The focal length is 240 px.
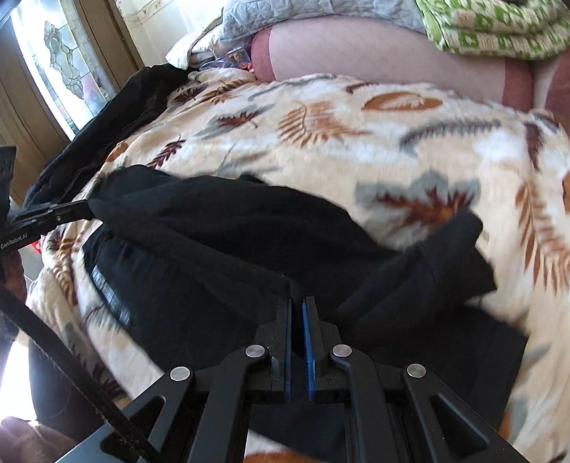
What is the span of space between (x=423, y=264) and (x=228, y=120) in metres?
0.44

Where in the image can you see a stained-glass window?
(57, 56)

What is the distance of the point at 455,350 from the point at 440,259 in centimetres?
6.8

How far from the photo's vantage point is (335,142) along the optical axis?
12.01 inches

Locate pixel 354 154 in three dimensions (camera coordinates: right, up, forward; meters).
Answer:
(0.086, 0.097, 0.282)

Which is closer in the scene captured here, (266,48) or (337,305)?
(337,305)

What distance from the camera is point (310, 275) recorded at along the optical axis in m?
0.17

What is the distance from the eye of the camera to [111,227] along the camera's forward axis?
0.585 feet

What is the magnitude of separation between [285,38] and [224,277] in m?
0.67

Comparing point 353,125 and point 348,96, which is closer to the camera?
point 353,125

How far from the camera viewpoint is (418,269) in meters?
0.14

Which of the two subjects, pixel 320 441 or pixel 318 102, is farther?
pixel 318 102

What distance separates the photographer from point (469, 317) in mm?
131

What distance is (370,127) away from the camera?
31.6 cm

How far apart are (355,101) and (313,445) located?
47.4 cm

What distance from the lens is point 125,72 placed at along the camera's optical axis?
0.90 metres

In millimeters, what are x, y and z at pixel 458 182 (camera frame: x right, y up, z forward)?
(194, 57, 216)

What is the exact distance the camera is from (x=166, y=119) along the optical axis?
57.2 cm

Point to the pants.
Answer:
(225, 252)
